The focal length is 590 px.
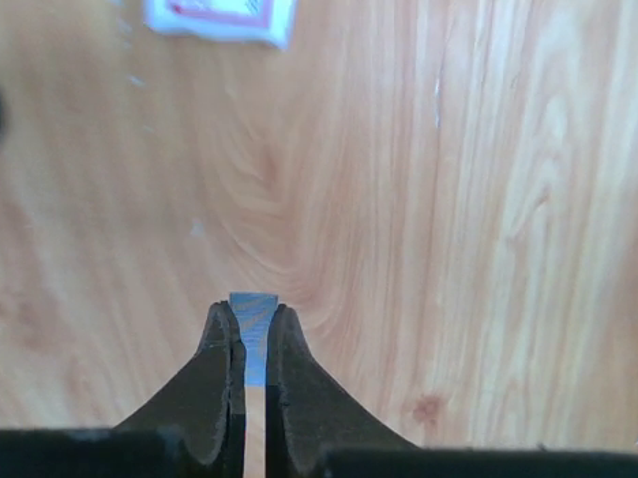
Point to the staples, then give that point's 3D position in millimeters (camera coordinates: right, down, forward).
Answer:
(252, 334), at (-14, 20, 120)

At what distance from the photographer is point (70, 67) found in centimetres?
17.1

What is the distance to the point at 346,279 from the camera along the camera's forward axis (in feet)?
0.71

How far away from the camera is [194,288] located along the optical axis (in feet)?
0.70

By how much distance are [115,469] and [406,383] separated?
222 mm

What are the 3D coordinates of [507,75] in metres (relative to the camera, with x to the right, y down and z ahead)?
(0.056, -0.049, 0.185)

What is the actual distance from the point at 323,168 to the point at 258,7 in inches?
2.22

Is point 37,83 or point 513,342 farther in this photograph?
point 513,342

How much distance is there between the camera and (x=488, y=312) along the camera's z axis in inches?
9.01

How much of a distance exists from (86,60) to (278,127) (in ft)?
0.20

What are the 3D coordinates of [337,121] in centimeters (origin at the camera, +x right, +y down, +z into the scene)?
(0.5, -3.7, 18.7)

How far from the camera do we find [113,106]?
0.18m

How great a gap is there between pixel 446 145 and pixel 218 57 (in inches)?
3.02

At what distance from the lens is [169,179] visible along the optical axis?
0.627ft

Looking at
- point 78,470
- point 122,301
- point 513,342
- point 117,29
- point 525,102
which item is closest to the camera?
point 78,470

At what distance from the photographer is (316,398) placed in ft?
0.29

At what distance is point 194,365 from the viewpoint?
10.0 cm

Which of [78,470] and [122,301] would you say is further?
[122,301]
